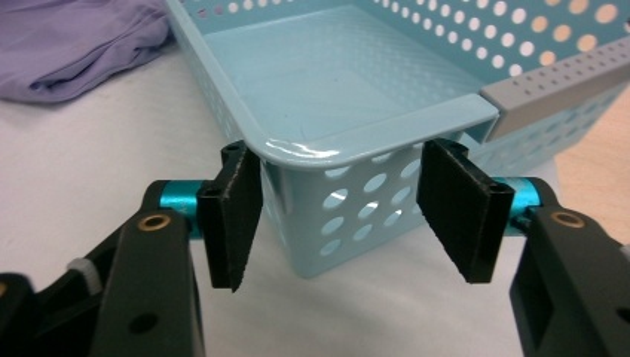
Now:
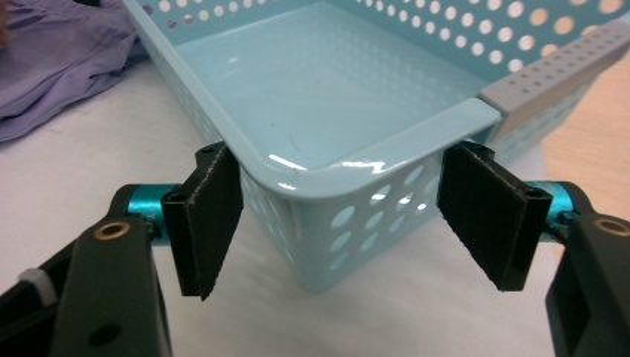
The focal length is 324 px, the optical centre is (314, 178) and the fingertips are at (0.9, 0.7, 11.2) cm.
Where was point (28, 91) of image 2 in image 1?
[81, 58]
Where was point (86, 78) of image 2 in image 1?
[132, 49]
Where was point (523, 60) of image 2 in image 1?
[524, 66]
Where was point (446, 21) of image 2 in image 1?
[454, 25]
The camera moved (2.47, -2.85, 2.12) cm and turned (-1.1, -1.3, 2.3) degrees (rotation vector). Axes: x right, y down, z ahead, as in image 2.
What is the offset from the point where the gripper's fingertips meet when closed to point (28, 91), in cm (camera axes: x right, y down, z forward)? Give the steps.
Same point in image 1: (81, 58)
Lens distortion: small
With the camera's turn undone = (81, 58) rotated by (1.1, 1.3, -2.3) degrees = (86, 62)
Shift in x = 86 - 28 = 58 px
Pixels from centre = 86 - 314 = -228 px
Depth = (focal length · move right - pixels from centre · move ahead) / shift = (324 · 2.47 - (-228) · 2.12) / 58 = (800.28 - (-483.36)) / 58 = 1283.64 / 58 = 22.1 cm
Right of the camera ≈ -19.7 cm
Down from the camera ≈ -6.0 cm
Offset = (right, down, depth) - fingertips = (-19.7, -6.0, 22.1) - (0.9, 0.7, 11.2) = (-20.6, -6.7, 10.9) cm
If I closed now, would that point be between the fingertips? no
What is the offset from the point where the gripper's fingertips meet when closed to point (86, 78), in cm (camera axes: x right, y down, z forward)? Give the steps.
Same point in image 1: (132, 49)
Lens distortion: small
With the camera's turn undone = (132, 49) rotated by (1.1, 1.3, -2.3) degrees = (135, 51)
Shift in x = 135 - 86 = 49 px
Pixels from centre = 135 - 314 = -179 px
Depth = (focal length · move right - pixels from centre · move ahead) / shift = (324 · 2.47 - (-179) · 2.12) / 49 = (800.28 - (-379.48)) / 49 = 1179.76 / 49 = 24.1 cm
Right of the camera ≈ -17.1 cm
Down from the camera ≈ -7.5 cm
Offset = (right, down, depth) - fingertips = (-17.1, -7.5, 24.1) - (0.9, 0.7, 11.2) = (-18.0, -8.2, 12.9) cm
If I closed now, would that point be between the fingertips? no
